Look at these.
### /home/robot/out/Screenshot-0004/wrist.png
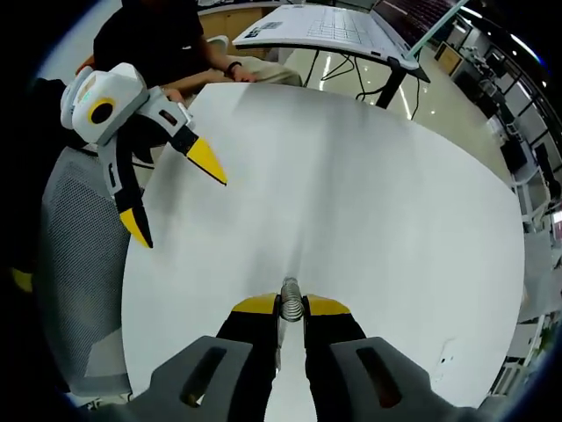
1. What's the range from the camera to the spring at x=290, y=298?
I'd say 112 mm.
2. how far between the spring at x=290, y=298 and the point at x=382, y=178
Looks like 236 mm.
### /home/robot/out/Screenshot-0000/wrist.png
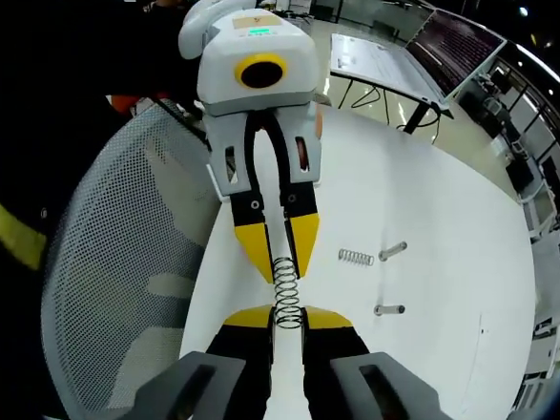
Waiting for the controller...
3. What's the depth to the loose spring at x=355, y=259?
Close to 278 mm.
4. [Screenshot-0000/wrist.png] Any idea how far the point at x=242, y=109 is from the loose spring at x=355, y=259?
approx 248 mm
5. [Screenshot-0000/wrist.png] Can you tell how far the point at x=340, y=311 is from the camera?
The camera is 242 mm from the point at x=340, y=311.
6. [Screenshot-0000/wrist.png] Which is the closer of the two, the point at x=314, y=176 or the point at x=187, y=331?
The point at x=314, y=176 is nearer.
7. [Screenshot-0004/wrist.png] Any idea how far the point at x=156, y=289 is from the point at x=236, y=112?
That's roughly 317 mm.
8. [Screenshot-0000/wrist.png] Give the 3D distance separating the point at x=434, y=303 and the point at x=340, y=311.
About 187 mm, straight-line.
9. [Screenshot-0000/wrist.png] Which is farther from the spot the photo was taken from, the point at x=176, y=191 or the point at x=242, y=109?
My answer is the point at x=176, y=191.
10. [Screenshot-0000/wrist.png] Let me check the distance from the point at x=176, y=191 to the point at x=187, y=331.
Looks like 189 mm.
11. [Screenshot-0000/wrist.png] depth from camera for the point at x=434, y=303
Approximately 246 mm.
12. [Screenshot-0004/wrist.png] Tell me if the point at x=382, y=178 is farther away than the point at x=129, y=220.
yes
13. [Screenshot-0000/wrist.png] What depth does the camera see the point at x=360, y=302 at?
About 249 mm.
